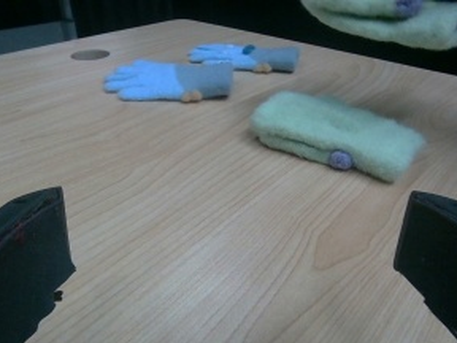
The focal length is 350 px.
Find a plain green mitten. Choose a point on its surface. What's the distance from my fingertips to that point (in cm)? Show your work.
Where the fingertips would meet: pixel (229, 213), depth: about 11.4 cm
Plain green mitten: pixel (308, 126), depth: about 24.0 cm
Forward = object depth - fingertip depth = 24.0 - 11.4 = 12.6 cm
Right of the fingertips: about 6.6 cm
Down from the fingertips: about -5.3 cm
Straight-line distance = sqrt(forward^2 + right^2 + down^2) = sqrt(12.6^2 + 6.6^2 + (-5.3)^2) = 15.2 cm
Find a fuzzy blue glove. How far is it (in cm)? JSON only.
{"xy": [145, 81], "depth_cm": 34.3}
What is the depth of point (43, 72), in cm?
39.4
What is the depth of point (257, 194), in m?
0.213
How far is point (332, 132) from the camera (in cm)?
23.6
